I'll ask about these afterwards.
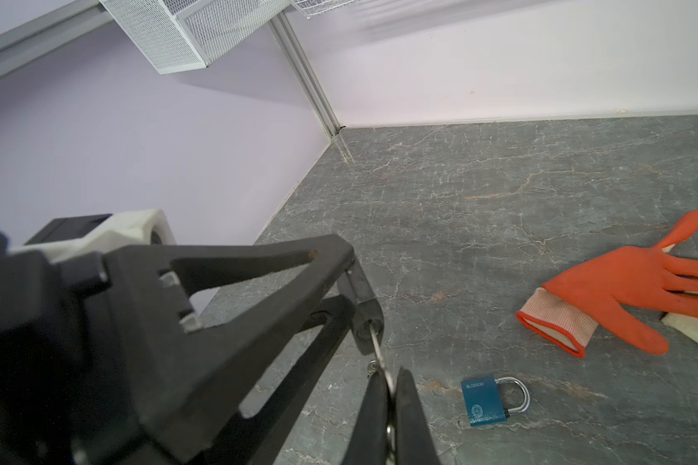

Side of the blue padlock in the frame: right.
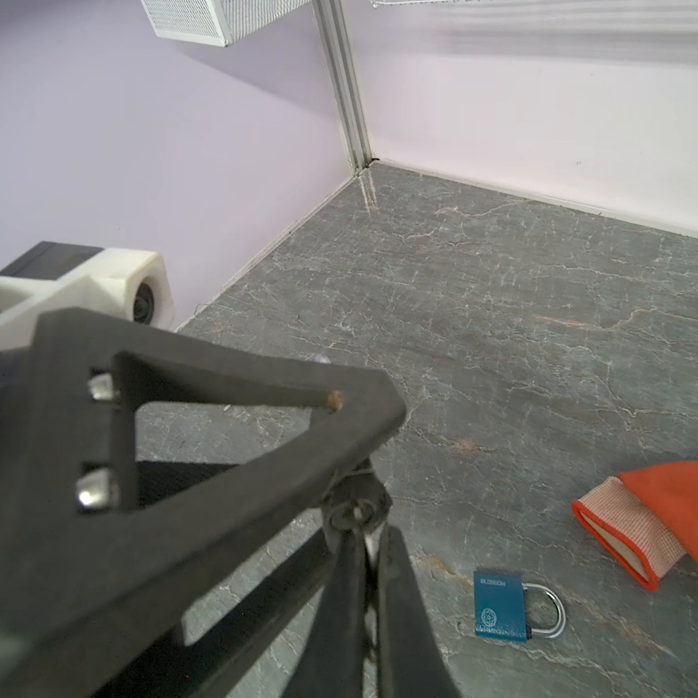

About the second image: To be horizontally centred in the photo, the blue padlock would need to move left.
